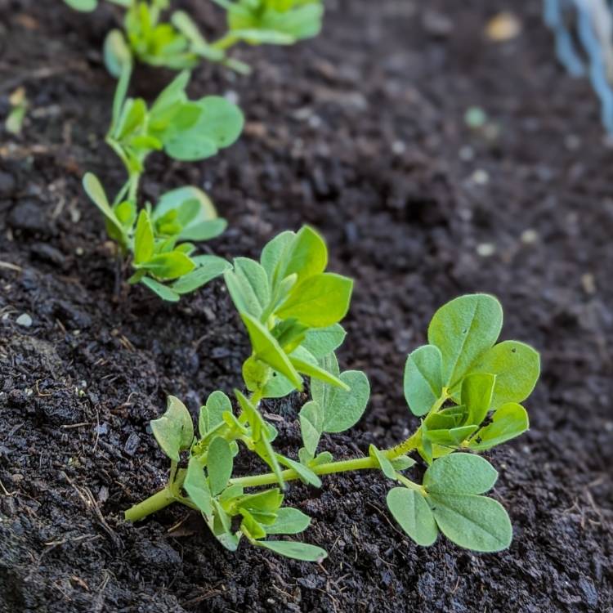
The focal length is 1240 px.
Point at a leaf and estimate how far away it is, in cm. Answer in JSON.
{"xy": [464, 333], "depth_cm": 32.8}
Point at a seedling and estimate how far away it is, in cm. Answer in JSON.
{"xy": [308, 345], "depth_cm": 31.6}
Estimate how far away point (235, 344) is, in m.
0.389
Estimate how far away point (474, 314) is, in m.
0.328
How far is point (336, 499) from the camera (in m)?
0.344
